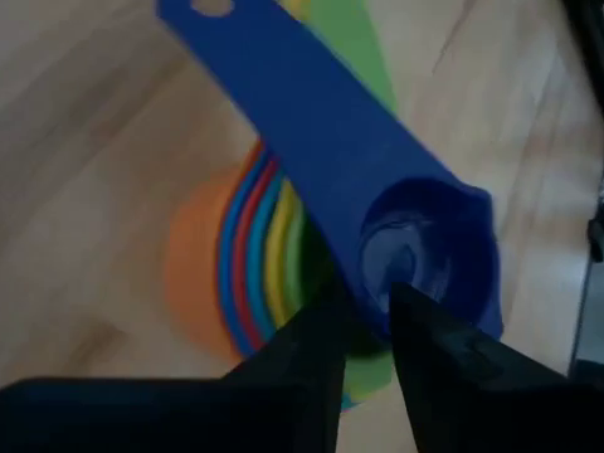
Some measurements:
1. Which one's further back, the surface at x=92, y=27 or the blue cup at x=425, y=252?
The surface at x=92, y=27.
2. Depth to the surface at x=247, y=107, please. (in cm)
About 9.3 cm.
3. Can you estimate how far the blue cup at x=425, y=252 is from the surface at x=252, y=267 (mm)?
About 51 mm.
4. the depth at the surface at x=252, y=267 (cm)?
About 9.8 cm.
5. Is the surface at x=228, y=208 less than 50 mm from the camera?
No.
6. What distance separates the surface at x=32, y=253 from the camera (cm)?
About 12.7 cm.
